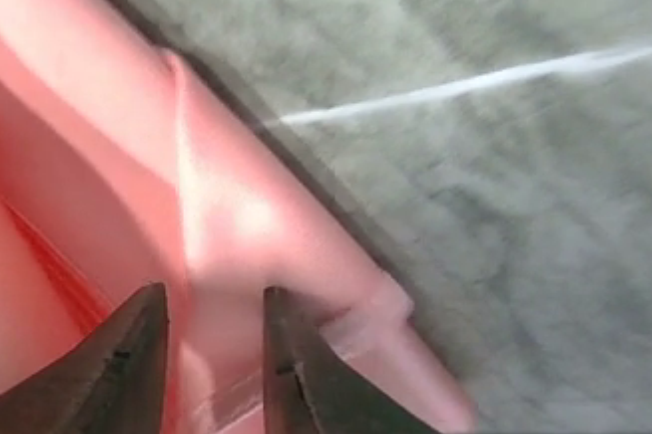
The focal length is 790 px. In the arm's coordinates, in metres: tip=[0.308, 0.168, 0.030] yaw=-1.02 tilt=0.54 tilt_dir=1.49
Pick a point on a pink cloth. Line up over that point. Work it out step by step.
Pink cloth: pixel (44, 164)
Going straight down, the gripper lands at: (217, 299)
Offset right in the image ≈ -0.041 m
Offset up in the image ≈ 0.018 m
Image right, in the arm's axes = (cos(yaw), sin(yaw)) = (cos(-1.02), sin(-1.02)) = (0.523, -0.852)
Image up, in the arm's axes = (-sin(yaw), cos(yaw)) = (0.852, 0.523)
Move = offset right × image right + offset up × image up = -0.041 × (0.523, -0.852) + 0.018 × (0.852, 0.523) = (-0.006, 0.044) m
Goal = tip + move = (0.308, 0.168) + (-0.006, 0.044) = (0.302, 0.212) m
Distance to move = √((-0.006)² + 0.044²) = 0.044 m
Already lined up (within 0.02 m)? 0.044 ≥ 0.02, so no
